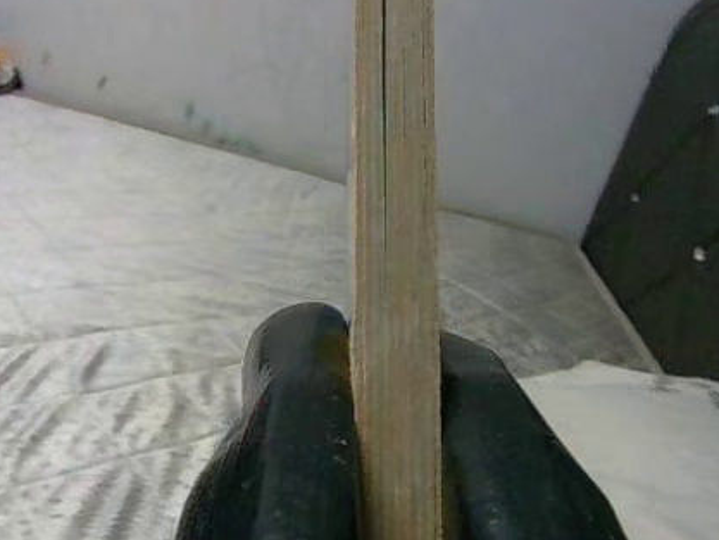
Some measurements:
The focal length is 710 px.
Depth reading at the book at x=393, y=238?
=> That's 6.9 centimetres.
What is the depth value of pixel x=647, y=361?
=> 104.5 centimetres.
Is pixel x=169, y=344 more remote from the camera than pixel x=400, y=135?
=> yes
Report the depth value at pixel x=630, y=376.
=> The camera is 72.0 centimetres from pixel x=630, y=376.
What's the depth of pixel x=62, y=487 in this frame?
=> Roughly 54.4 centimetres.
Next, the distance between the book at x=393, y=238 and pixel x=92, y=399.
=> It's about 64.9 centimetres.
